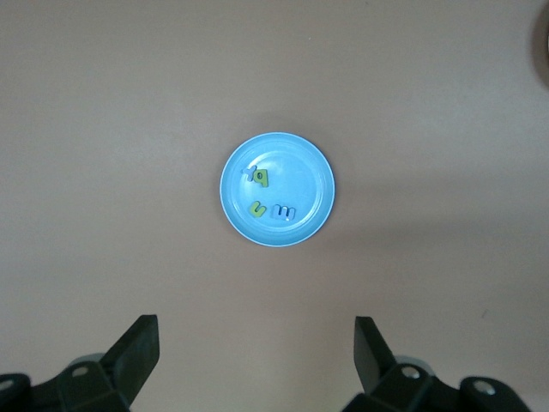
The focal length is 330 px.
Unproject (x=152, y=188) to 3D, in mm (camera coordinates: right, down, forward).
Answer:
(-229, -39, 609)

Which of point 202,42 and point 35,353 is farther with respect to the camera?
point 35,353

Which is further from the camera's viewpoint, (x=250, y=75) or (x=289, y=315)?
(x=289, y=315)

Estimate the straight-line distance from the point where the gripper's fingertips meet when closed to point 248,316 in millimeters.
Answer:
500

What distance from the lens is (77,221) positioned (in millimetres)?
620

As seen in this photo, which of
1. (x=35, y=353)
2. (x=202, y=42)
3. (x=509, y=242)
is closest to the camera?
(x=202, y=42)

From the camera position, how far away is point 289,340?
0.646 m

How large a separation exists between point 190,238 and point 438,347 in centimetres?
52.2

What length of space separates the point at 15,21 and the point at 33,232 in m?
0.371

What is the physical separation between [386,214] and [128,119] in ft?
1.629

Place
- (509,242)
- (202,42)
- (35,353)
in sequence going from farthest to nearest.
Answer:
(35,353)
(509,242)
(202,42)

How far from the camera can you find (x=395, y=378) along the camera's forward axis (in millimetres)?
103

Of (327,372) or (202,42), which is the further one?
(327,372)

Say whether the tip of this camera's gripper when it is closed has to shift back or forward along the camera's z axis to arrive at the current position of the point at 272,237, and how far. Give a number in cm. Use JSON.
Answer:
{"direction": "forward", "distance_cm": 44.0}

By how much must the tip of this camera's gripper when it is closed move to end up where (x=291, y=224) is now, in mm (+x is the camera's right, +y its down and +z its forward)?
(36, -35, 442)

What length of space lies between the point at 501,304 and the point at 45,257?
87.7 cm

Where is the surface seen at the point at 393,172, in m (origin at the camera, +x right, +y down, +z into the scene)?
(0.209, -0.066, 0.597)

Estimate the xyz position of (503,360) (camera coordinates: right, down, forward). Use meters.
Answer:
(0.440, 0.295, 0.643)

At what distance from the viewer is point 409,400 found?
0.091 metres

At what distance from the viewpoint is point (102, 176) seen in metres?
0.607

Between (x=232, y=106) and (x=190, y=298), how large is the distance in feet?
1.201

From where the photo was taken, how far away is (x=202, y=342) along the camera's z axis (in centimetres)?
65.1

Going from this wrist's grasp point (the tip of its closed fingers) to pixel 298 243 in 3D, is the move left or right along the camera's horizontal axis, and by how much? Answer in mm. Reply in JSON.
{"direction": "right", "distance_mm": 49}

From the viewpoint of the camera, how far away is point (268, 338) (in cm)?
64.7

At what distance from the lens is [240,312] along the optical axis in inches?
25.20

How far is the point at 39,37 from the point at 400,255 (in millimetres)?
752

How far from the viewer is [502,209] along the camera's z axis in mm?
603
